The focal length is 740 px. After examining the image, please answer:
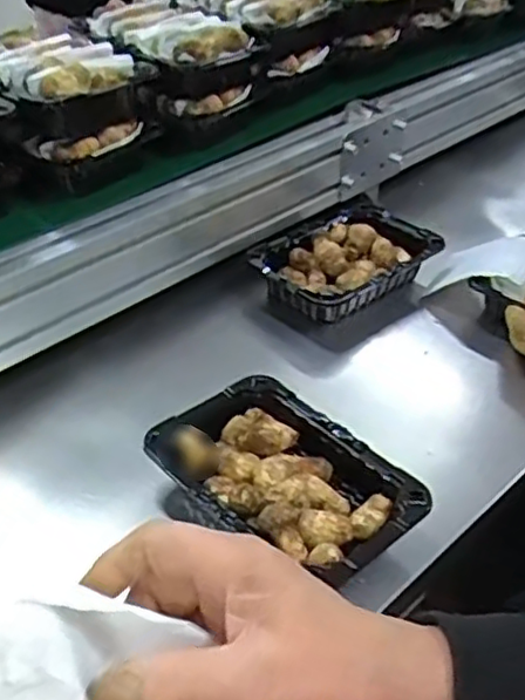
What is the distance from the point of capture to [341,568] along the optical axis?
18.28 inches

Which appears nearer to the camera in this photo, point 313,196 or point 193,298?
point 193,298

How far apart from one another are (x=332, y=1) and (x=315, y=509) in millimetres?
563

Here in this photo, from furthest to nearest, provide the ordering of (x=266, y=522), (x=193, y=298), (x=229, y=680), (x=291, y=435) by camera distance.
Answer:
(x=193, y=298)
(x=291, y=435)
(x=266, y=522)
(x=229, y=680)

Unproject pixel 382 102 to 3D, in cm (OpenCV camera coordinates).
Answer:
(13.7, -28.2, 85.5)

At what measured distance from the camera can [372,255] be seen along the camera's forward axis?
0.781m

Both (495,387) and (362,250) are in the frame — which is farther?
(362,250)

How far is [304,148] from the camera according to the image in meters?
0.801

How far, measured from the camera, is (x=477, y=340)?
0.714m

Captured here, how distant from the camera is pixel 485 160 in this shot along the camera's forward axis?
103.1 cm

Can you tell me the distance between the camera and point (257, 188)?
2.509ft

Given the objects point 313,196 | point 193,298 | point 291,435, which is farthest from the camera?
point 313,196

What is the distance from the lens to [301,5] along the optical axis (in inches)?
30.79

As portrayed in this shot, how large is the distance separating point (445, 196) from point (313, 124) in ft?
0.863

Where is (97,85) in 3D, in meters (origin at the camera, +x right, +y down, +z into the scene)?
(-0.141, -0.226, 0.638)

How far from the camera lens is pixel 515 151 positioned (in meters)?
1.070

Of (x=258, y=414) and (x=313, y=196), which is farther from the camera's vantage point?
(x=313, y=196)

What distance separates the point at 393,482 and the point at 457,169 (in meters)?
0.606

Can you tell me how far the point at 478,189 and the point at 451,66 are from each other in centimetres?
16.3

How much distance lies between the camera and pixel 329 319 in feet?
2.394

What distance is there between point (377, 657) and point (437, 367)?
0.431m

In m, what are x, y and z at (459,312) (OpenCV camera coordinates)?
(0.196, -0.037, 0.736)

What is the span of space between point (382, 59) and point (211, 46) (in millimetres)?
281
